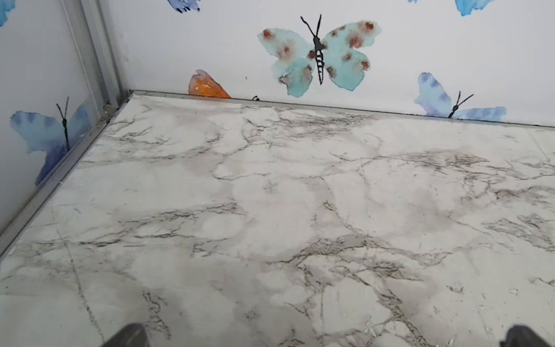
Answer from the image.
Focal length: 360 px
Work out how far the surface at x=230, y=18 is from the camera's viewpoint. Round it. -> The surface at x=230, y=18 is at a depth of 17 inches.
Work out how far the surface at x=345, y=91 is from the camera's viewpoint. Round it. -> The surface at x=345, y=91 is at a depth of 19 inches.
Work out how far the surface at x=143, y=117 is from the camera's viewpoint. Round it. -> The surface at x=143, y=117 is at a depth of 18 inches.
